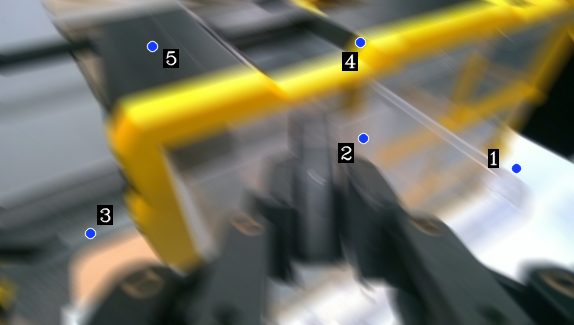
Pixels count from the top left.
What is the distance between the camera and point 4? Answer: 0.161 metres
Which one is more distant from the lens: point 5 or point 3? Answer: point 3
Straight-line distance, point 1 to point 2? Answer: 0.502 metres
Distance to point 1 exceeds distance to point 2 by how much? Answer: 0.348 metres
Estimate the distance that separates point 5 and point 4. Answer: 0.116 metres
